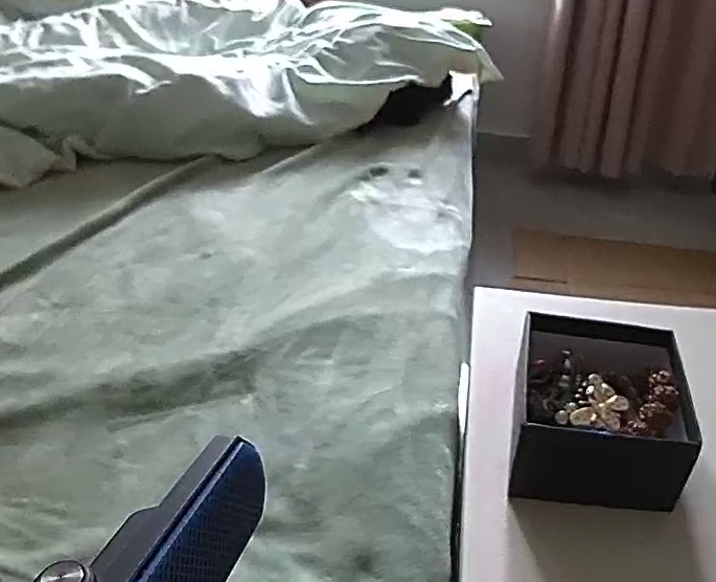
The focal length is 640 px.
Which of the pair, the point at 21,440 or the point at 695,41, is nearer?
the point at 21,440

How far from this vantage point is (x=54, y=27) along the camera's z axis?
1.103 meters

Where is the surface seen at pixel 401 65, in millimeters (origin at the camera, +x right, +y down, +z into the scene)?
(57, -342, 943)

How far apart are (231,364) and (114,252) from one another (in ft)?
0.732

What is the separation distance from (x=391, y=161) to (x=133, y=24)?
72.1 cm

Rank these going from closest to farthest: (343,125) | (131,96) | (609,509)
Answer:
(609,509) → (131,96) → (343,125)

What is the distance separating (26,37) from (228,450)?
1.250 metres

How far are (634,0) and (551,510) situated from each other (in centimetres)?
162.5

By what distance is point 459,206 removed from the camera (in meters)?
0.748

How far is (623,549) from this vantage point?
1.051 feet

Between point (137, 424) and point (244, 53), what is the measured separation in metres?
0.964

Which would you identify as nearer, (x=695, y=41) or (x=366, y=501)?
(x=366, y=501)

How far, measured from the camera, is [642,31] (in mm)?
1568

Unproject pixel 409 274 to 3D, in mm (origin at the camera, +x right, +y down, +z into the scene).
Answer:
(46, -15, 582)

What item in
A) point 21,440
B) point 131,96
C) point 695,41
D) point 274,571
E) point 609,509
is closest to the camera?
point 274,571

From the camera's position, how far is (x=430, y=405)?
17.32 inches

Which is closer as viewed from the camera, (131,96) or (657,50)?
(131,96)

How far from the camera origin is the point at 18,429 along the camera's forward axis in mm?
402

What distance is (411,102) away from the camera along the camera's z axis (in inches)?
37.46

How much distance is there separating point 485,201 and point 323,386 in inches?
55.52

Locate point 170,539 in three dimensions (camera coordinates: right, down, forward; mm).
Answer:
(-30, 37, 90)

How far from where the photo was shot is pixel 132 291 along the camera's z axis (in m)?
0.547

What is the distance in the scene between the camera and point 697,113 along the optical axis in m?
1.688
